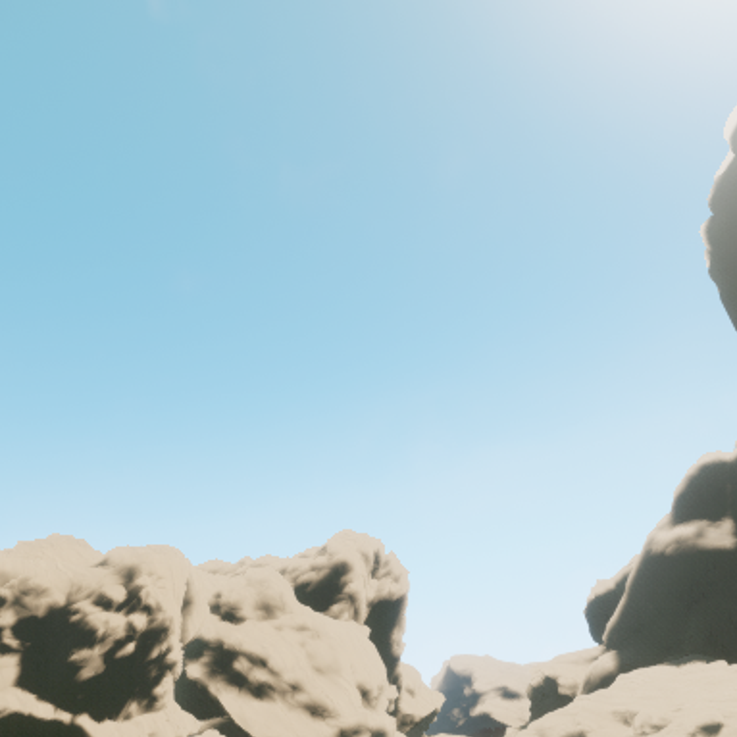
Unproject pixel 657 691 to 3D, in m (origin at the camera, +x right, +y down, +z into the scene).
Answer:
(31.61, 37.01, 72.08)

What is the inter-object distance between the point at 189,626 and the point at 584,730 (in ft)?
146

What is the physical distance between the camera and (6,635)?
55.9 metres

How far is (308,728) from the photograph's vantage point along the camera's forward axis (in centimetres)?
6925

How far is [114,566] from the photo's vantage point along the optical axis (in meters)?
66.8

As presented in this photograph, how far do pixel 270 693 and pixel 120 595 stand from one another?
1021 inches

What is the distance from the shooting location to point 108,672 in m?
54.9

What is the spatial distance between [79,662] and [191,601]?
681 inches

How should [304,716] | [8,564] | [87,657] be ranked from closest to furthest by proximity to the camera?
[87,657] < [8,564] < [304,716]

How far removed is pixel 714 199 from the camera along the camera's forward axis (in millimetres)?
38497

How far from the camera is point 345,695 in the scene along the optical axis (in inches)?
2934

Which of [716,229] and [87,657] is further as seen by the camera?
[87,657]

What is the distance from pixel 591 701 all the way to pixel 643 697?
17.6 feet

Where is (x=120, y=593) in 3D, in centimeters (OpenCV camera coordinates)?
(-2685, 2426, 6060)

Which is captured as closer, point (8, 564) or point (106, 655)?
point (106, 655)

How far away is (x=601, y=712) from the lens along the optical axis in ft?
228

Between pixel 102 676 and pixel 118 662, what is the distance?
183 cm

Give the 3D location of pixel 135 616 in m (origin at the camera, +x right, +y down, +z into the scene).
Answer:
(-24.43, 25.91, 58.76)

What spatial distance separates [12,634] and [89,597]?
26.8 ft

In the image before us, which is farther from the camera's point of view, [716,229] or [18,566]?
[18,566]

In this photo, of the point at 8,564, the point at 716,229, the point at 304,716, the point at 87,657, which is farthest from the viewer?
the point at 304,716

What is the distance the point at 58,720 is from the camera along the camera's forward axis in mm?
49949

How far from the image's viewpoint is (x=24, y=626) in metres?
57.6
